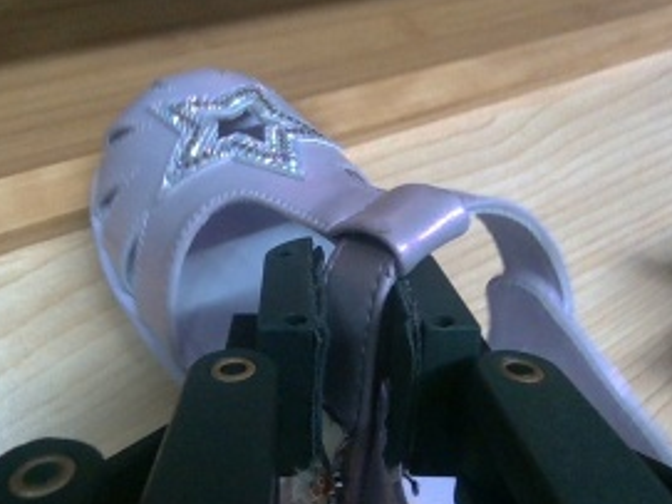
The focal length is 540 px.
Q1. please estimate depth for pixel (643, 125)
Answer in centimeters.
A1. ~26.0 centimeters

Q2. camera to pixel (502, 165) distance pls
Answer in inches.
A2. ~8.8 inches

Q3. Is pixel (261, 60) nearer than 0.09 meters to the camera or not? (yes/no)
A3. No

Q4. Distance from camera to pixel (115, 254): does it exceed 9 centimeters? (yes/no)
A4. Yes

